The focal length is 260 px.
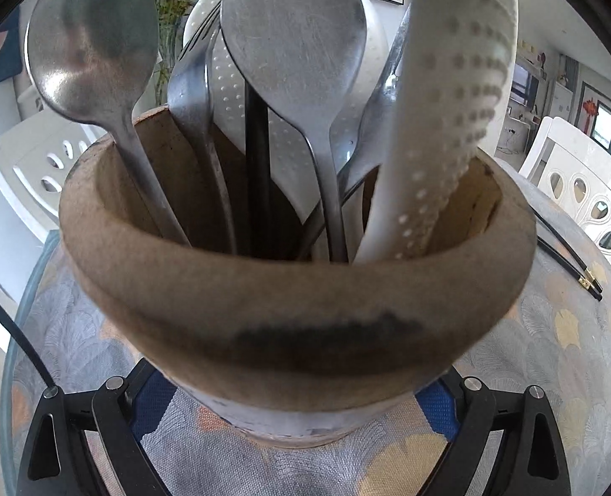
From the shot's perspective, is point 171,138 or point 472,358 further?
point 472,358

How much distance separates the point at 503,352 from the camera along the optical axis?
0.13 meters

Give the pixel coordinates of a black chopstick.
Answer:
[257,144]

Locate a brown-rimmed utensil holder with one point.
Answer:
(295, 312)

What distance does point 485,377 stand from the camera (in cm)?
11.6

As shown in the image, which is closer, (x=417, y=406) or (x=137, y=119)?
(x=137, y=119)

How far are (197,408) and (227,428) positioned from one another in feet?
0.06

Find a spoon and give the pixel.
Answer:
(93, 60)

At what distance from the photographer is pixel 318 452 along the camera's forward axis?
0.09m

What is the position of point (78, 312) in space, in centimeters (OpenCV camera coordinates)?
(-17.1, 4.8, 13.4)

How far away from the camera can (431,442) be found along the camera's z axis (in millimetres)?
92

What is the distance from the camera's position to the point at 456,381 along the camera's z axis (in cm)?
6.2

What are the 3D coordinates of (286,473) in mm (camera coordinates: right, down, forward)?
(-7, 102, 84)

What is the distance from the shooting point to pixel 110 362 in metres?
0.11

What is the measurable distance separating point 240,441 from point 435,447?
99 mm

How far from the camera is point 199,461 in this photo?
0.272 feet

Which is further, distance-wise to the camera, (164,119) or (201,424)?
(201,424)

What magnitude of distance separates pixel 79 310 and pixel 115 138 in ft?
0.57

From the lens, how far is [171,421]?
96 millimetres

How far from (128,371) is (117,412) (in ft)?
0.29
